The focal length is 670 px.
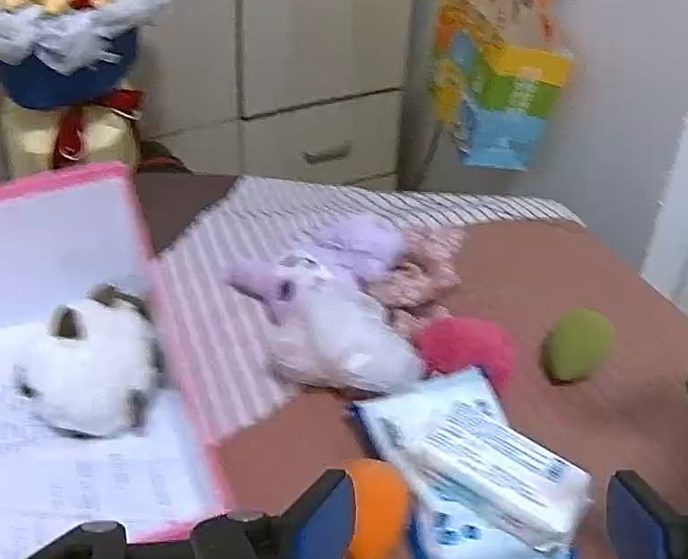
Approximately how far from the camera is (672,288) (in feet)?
2.93

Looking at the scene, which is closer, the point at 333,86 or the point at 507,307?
the point at 507,307

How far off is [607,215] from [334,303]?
0.63m

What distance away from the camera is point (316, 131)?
125.9 centimetres

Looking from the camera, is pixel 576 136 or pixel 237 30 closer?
pixel 576 136

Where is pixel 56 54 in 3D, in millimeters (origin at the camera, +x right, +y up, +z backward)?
(-335, 254, -682)

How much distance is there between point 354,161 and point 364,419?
1037 millimetres

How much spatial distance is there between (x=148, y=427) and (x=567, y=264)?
1.173 ft

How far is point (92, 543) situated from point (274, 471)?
27.5cm

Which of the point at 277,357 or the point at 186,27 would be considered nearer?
the point at 277,357

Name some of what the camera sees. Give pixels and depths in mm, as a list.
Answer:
- brown tabletop [647,347]: 450 mm

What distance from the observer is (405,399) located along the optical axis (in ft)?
1.20

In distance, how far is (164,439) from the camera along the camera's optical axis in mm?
366

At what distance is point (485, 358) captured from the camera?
0.39 m

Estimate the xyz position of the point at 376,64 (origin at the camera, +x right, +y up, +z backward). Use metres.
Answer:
(0.051, 0.413, -1.243)

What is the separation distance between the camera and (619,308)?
49.0 centimetres

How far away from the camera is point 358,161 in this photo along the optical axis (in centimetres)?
135.2

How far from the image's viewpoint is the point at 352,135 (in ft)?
4.29
